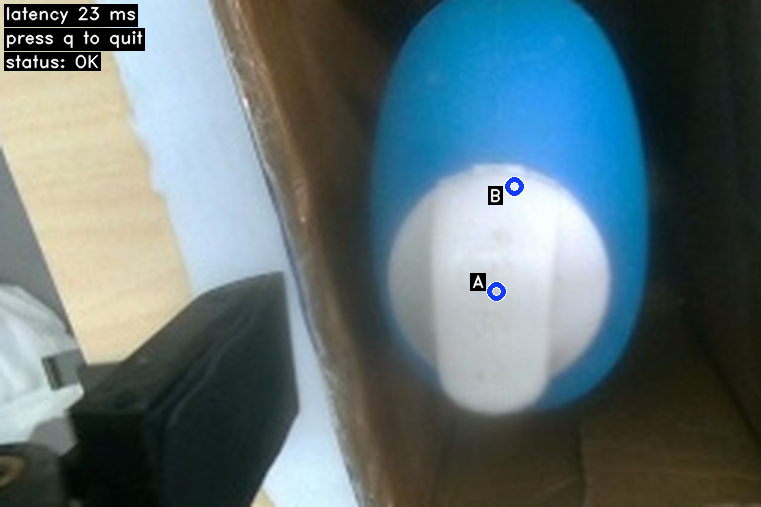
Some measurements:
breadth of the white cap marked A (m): 0.03
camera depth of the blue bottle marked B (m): 0.09
